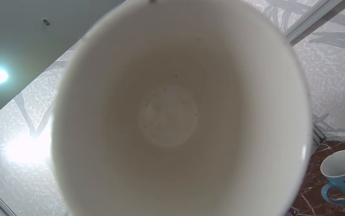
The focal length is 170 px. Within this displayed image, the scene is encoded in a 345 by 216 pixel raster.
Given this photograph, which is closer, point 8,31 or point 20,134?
point 20,134

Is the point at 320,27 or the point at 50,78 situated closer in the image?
the point at 320,27

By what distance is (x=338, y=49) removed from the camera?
0.42 metres

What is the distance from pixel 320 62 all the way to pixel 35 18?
2178 millimetres

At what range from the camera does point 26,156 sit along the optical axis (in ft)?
2.14

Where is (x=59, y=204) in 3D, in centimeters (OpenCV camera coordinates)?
(-41.1, 33.1, 62.7)

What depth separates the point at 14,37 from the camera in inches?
66.21

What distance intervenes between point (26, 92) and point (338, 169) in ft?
3.30

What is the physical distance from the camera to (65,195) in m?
0.07

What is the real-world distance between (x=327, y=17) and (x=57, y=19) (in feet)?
7.08

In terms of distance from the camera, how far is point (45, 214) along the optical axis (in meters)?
0.62

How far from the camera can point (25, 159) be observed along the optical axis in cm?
64.9

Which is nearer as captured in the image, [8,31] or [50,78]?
[50,78]

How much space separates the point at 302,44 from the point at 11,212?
1101 mm

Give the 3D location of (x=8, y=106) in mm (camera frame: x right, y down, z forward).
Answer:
(-600, 0, 677)

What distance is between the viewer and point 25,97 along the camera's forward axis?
2.235 feet

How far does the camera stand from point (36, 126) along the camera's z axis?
666 millimetres
